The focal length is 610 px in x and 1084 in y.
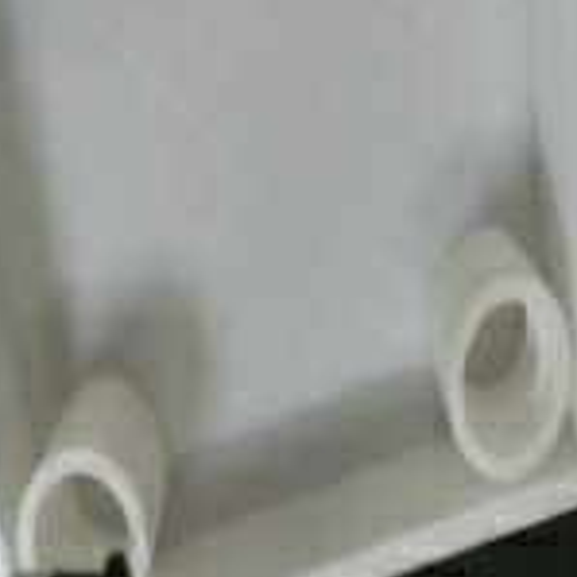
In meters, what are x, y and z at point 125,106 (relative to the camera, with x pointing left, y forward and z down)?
(0.043, 0.167, -0.027)

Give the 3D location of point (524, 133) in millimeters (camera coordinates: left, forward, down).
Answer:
(-67, 168, -25)

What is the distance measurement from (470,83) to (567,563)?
0.10 meters

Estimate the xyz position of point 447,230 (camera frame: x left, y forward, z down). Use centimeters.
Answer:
(-4.6, 17.3, -0.9)

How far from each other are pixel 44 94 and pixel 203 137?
0.133 feet

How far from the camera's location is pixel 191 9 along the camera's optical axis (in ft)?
0.54

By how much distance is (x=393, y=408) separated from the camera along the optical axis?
0.596 ft

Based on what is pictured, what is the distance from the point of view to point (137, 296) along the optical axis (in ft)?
0.58

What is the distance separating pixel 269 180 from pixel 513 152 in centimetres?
6.9

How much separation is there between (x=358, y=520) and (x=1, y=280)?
0.341 feet

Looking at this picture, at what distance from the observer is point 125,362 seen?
179mm

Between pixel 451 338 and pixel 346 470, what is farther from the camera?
pixel 346 470

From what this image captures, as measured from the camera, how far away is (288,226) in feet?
0.57

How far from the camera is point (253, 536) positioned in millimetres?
180

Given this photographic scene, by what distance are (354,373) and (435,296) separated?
2.7 cm

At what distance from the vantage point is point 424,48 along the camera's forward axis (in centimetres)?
16.4

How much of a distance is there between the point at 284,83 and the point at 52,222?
0.07m

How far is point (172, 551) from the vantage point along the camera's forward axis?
0.19 m

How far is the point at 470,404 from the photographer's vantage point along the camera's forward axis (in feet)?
0.56
